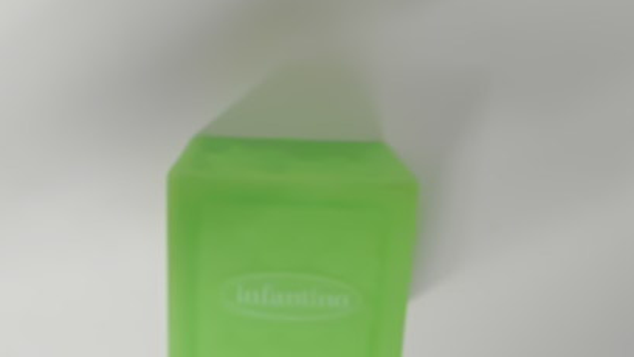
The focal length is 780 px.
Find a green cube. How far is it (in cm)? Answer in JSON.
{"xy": [292, 230], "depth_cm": 17.2}
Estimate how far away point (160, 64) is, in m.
0.212
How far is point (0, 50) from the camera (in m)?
0.211
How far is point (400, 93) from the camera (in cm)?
21.3
